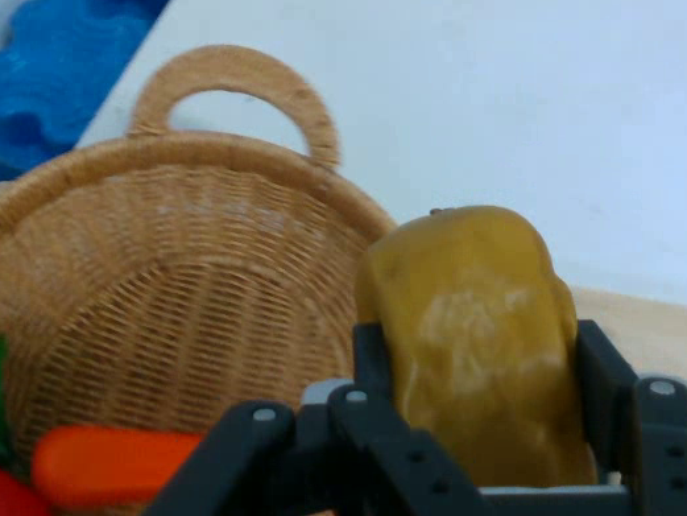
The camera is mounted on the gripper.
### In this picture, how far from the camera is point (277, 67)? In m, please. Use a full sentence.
Point (277, 67) has a depth from the camera of 0.392 m.

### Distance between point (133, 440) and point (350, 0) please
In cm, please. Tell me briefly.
Straight-line distance, point (133, 440) to point (350, 0): 33.0 cm.

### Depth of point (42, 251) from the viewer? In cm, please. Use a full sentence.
The z-distance from the camera to point (42, 251) is 43.5 cm.

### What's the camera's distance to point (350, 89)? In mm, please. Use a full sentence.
The camera is separated from point (350, 89) by 530 mm.

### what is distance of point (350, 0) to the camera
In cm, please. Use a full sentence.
Measured from the camera, point (350, 0) is 55.7 cm away.

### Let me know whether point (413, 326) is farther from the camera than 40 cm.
No.

